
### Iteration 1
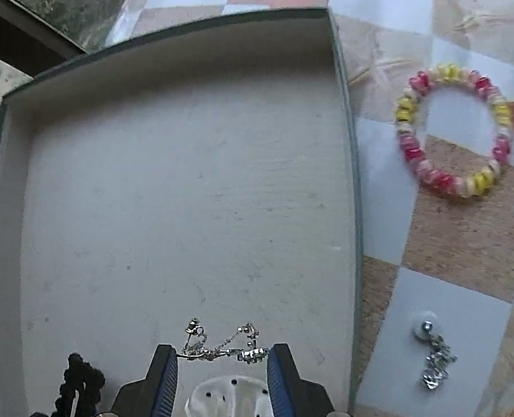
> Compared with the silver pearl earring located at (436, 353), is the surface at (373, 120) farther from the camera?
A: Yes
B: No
A
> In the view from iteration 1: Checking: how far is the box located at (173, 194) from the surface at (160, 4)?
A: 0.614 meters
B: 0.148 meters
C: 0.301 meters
B
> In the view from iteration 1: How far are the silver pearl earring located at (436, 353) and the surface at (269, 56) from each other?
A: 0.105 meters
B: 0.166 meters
B

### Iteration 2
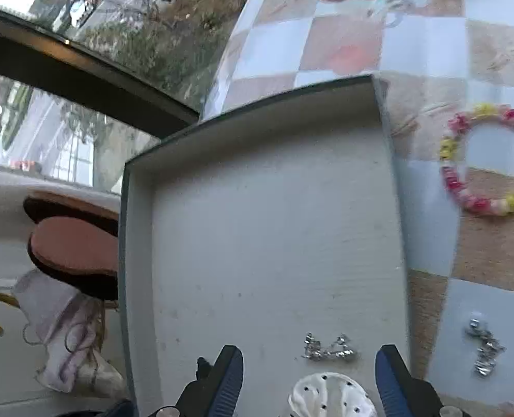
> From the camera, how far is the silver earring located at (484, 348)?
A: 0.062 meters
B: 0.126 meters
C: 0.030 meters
B

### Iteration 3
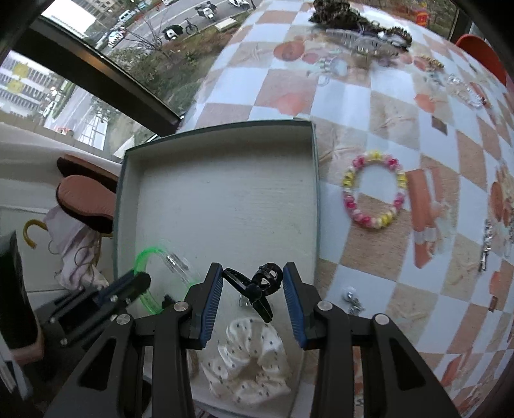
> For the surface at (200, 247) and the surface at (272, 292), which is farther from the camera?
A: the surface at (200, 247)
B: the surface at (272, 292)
A
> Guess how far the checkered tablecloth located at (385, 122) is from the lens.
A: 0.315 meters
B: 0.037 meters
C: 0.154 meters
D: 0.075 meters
C
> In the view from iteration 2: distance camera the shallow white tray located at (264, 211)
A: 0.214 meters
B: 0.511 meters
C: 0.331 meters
A
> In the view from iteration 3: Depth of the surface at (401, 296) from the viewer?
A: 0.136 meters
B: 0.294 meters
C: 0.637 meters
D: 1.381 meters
A
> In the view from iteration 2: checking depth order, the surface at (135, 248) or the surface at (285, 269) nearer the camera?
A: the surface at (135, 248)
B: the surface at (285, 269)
B
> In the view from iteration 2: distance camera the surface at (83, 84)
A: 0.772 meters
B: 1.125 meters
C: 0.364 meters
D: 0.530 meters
D
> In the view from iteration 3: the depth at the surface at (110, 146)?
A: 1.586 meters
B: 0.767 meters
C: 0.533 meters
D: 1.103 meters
A
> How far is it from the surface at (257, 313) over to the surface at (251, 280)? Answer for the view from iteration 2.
0.022 meters.
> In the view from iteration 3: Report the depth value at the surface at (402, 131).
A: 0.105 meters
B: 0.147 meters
B
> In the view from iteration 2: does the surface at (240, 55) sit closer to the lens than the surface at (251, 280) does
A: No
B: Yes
A
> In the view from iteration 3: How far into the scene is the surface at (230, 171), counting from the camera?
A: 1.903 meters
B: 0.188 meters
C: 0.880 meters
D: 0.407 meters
B
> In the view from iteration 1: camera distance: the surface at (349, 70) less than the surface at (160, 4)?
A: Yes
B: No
A
